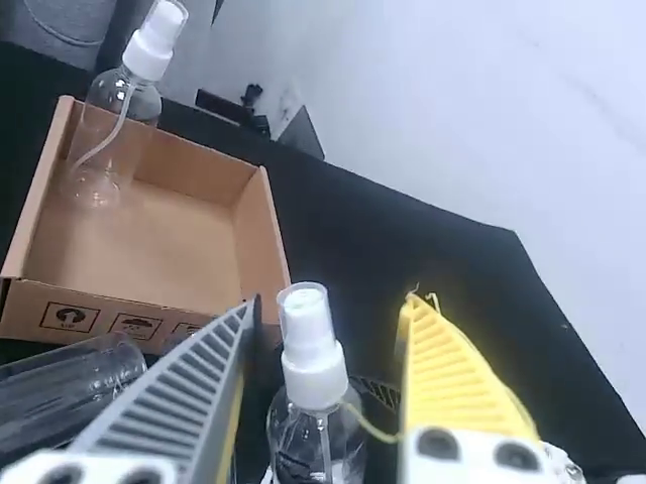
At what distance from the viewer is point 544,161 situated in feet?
2.502

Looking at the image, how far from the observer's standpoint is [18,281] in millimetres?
215

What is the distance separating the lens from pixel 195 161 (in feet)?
1.247

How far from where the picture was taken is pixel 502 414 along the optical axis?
8.8 cm

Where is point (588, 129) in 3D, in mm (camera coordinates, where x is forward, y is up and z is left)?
(708, 163, -425)

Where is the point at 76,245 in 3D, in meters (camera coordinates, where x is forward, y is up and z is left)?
(0.308, -0.006, 0.158)

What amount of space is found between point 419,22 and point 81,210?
101.9 cm

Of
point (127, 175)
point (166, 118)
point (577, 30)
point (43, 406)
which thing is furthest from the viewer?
point (577, 30)

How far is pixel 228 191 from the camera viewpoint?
40.7cm

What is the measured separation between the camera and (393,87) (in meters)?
1.151

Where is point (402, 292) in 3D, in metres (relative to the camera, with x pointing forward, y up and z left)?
(0.485, -0.060, -0.095)

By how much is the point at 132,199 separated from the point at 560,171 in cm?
65.9

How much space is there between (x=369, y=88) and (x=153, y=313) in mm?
1111

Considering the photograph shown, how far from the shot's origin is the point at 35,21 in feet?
1.904

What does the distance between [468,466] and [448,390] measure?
17mm

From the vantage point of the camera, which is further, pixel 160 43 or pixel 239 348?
pixel 160 43

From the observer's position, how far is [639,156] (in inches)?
25.19

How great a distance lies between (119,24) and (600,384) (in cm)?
79.7

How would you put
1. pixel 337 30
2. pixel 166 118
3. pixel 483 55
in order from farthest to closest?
pixel 337 30, pixel 483 55, pixel 166 118

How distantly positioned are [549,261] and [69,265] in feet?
2.266

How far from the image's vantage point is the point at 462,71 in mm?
953

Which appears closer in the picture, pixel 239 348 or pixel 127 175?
pixel 239 348

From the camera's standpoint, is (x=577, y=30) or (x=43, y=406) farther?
(x=577, y=30)
